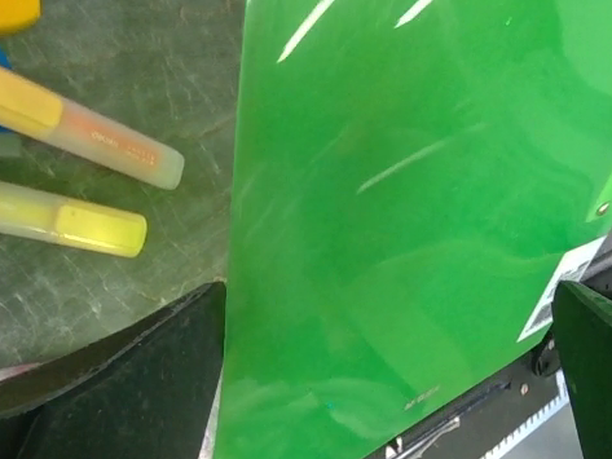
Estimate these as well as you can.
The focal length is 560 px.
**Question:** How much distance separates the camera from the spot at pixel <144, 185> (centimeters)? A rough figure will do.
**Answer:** approximately 33 centimeters

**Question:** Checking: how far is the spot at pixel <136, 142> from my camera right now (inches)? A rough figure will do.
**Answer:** approximately 12 inches

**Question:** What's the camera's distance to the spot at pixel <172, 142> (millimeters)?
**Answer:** approximately 343 millimeters

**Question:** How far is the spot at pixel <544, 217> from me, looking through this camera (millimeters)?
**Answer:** approximately 236 millimeters

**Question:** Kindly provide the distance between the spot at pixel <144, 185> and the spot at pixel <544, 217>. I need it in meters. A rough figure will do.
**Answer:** approximately 0.22 meters

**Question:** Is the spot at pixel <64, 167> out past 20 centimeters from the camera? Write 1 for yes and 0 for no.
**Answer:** 1

